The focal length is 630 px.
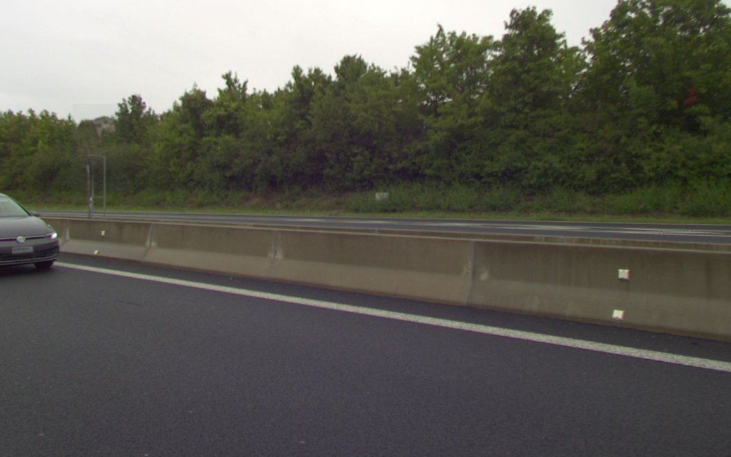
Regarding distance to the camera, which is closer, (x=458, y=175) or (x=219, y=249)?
(x=219, y=249)

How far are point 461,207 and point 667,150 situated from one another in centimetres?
1059

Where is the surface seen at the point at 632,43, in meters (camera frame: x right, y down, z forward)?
(14.11, -9.57, 34.26)

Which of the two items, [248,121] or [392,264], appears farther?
[248,121]

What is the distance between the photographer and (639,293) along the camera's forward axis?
22.3 ft

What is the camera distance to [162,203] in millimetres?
50910

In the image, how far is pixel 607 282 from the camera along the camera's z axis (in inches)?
276

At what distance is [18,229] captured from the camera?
11308mm

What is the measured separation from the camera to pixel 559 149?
3540 centimetres

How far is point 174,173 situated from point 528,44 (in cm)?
2961

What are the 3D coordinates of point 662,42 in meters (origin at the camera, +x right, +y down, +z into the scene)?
(15.09, -9.25, 33.06)

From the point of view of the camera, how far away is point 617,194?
33735mm

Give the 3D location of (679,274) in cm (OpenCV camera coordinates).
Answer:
(311, 44, 662)

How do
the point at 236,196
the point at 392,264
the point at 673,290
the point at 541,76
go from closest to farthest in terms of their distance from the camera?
the point at 673,290 → the point at 392,264 → the point at 541,76 → the point at 236,196

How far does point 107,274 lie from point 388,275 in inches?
206

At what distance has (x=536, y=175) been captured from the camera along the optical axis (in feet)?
117

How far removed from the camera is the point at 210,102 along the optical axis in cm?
5295

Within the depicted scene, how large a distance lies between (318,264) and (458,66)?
105 feet

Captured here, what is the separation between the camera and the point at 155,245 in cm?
1210

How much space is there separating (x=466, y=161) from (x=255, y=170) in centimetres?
1616

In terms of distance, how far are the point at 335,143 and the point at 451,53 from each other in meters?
9.70

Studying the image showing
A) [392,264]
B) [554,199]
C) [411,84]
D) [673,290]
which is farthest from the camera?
[411,84]
